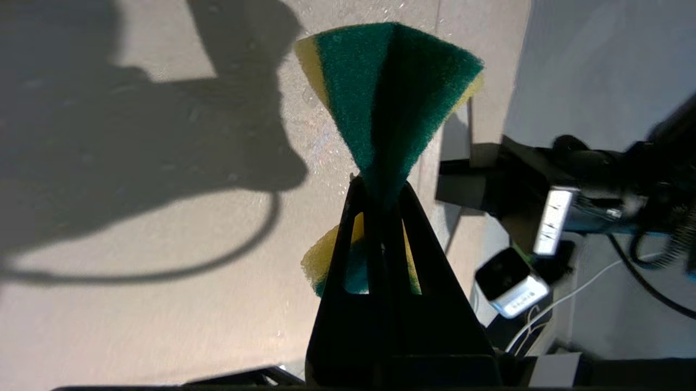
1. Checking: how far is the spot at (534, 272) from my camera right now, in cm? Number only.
26.8
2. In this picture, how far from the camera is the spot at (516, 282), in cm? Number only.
26.8
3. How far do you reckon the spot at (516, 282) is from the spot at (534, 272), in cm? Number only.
1.6
